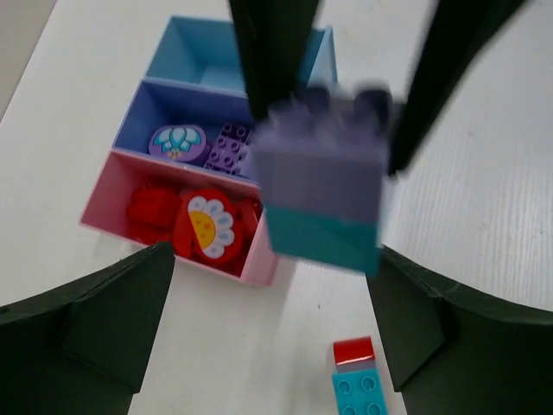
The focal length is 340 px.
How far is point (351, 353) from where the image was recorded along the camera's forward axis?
0.267 m

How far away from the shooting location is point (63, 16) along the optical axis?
19.17 inches

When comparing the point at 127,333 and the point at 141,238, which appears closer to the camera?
the point at 127,333

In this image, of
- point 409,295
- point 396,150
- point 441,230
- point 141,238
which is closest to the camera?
point 396,150

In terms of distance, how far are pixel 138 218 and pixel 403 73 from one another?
29.5 centimetres

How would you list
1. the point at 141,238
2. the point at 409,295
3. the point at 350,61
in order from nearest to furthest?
1. the point at 409,295
2. the point at 141,238
3. the point at 350,61

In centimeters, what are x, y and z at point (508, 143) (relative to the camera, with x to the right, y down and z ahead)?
(20.2, -6.0, 29.5)

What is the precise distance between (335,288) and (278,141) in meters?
0.242

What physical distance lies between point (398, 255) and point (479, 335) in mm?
61

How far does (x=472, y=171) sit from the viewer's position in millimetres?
296

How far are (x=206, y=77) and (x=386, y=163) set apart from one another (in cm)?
36.6

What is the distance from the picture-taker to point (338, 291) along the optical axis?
0.972ft

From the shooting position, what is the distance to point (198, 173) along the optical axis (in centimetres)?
28.0

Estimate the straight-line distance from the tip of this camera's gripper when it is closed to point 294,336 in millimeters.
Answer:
174

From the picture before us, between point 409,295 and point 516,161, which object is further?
point 516,161

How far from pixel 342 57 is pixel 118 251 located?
1.037 feet

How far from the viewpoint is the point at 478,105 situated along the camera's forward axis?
1.017 ft

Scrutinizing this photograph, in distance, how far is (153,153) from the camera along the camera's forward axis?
1.110ft

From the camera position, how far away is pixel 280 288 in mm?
309

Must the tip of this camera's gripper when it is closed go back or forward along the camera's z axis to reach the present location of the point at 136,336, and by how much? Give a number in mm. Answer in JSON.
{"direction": "back", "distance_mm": 37}

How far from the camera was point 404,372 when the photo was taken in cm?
10.1

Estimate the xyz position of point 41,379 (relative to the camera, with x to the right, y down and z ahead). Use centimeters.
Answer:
(-4.9, 3.4, 6.9)

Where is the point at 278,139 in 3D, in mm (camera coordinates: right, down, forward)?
(0, -16, 76)

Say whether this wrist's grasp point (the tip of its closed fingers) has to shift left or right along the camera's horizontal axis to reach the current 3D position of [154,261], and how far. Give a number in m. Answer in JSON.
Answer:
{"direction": "left", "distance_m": 0.042}

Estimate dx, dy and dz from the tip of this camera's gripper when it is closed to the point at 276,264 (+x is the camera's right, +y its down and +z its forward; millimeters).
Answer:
(3, 32, 163)

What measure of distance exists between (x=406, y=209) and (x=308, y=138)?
0.250 m
